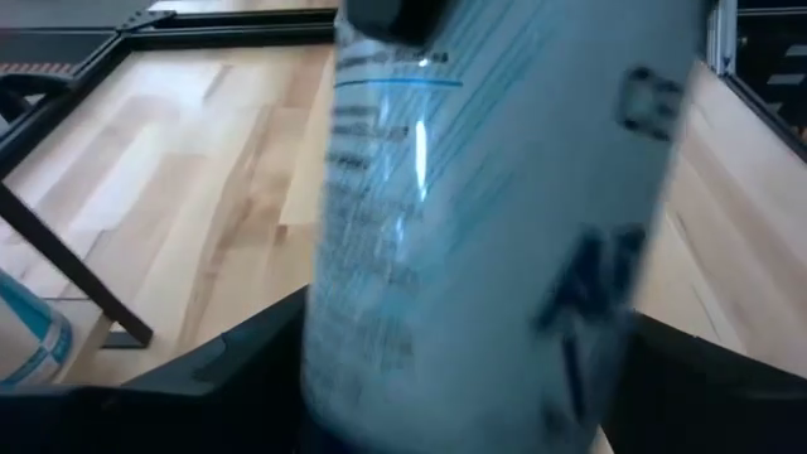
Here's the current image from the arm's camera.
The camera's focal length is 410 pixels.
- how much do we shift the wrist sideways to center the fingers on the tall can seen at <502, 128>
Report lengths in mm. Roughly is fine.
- 3 millimeters right.
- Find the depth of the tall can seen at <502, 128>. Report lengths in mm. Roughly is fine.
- 57 millimeters.
